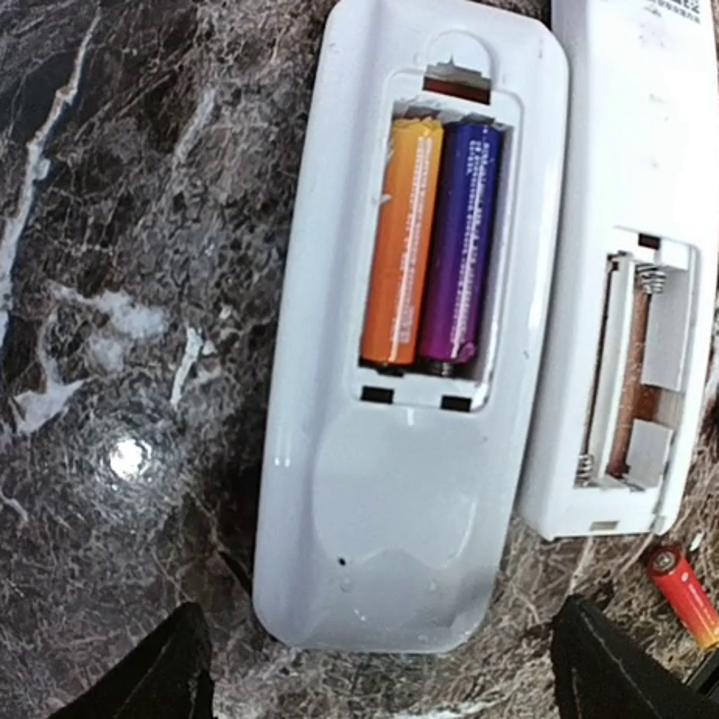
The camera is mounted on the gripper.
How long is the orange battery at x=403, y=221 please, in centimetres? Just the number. 4.2
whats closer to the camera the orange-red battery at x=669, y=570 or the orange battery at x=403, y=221 orange battery
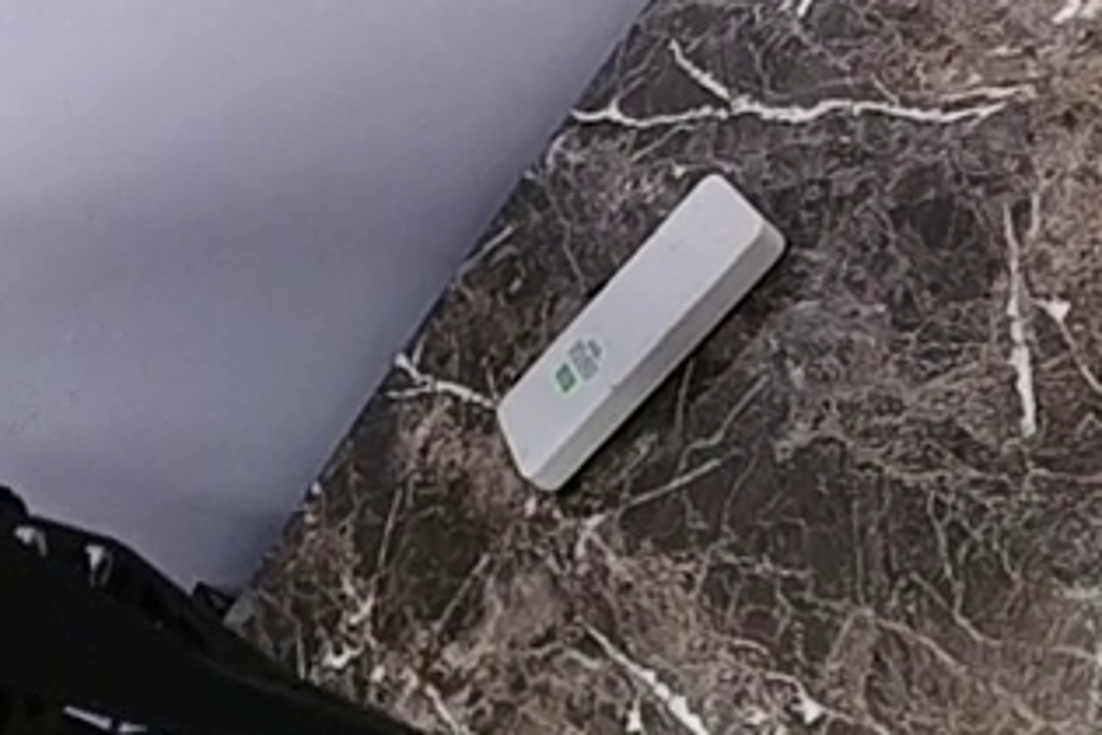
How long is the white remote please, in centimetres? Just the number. 13.4
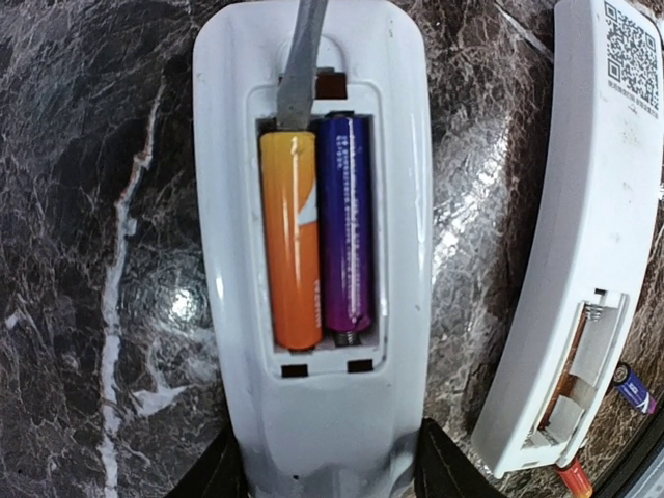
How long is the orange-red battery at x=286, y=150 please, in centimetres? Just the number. 4.3
